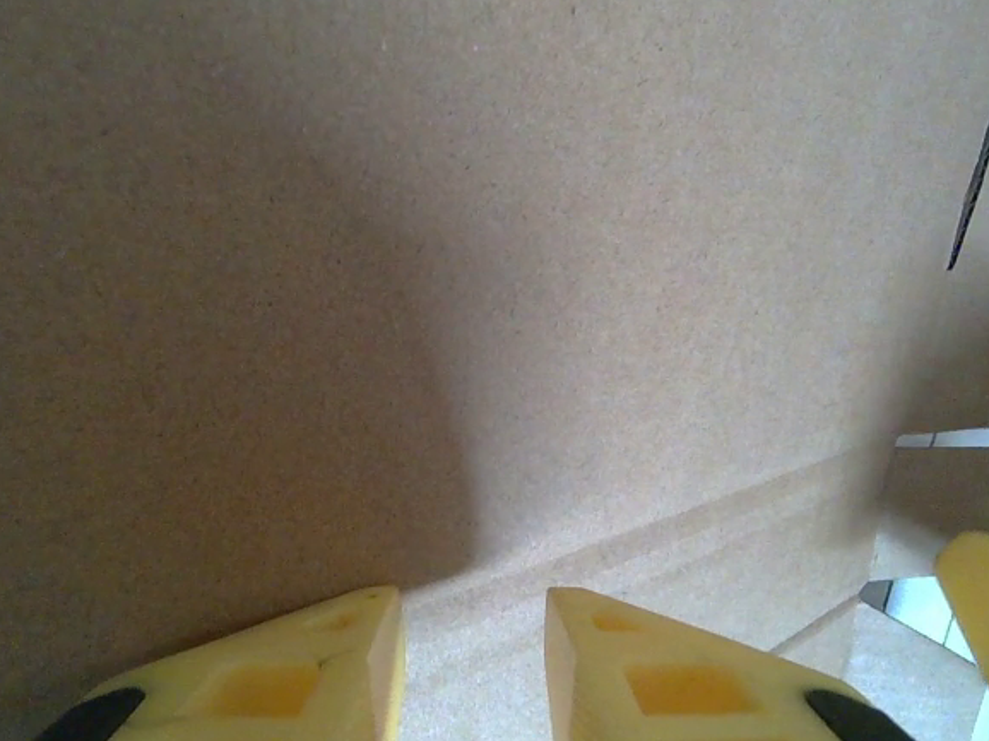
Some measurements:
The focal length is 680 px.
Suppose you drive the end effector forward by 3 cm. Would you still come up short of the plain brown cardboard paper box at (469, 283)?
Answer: No
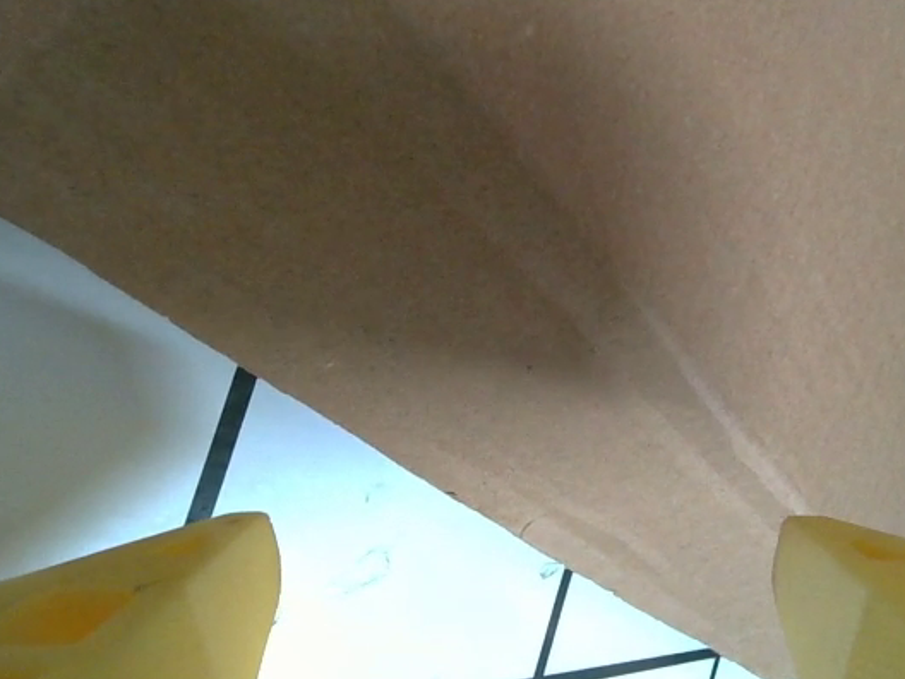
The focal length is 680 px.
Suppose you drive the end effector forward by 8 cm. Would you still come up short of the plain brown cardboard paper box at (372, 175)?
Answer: No
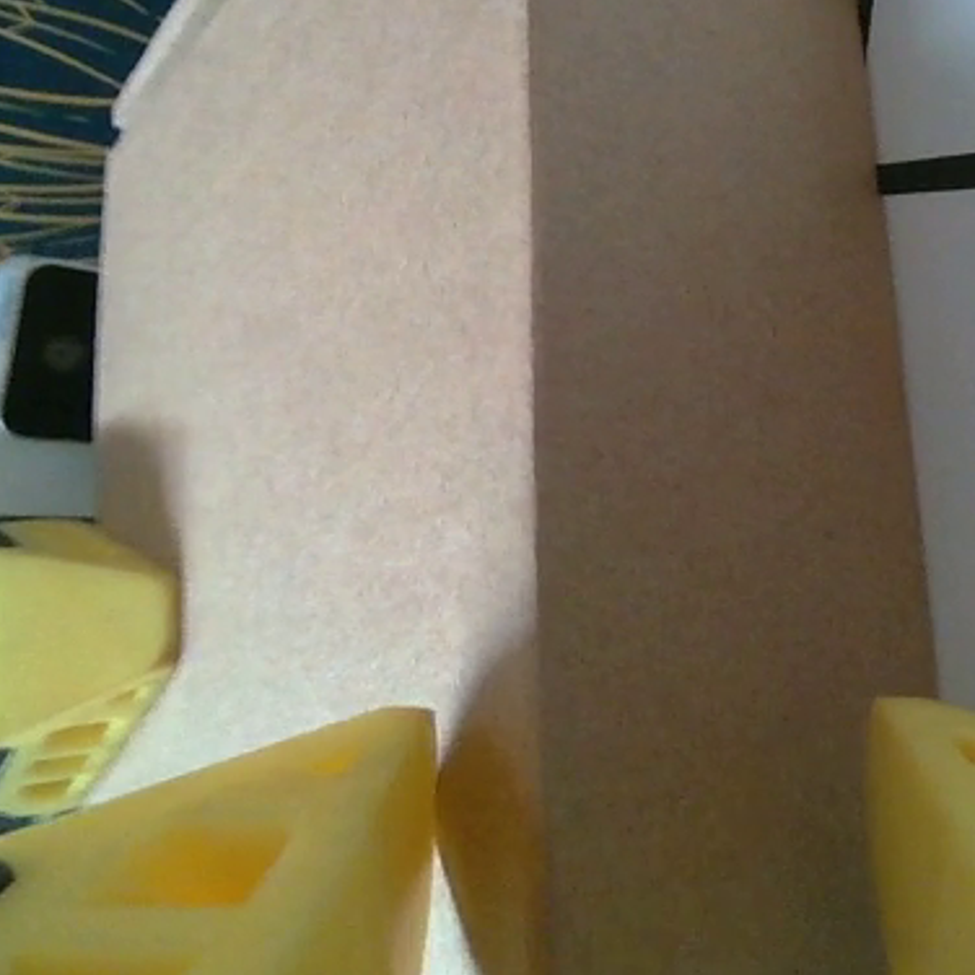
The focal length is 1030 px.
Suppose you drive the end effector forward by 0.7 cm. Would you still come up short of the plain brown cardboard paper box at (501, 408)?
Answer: Yes
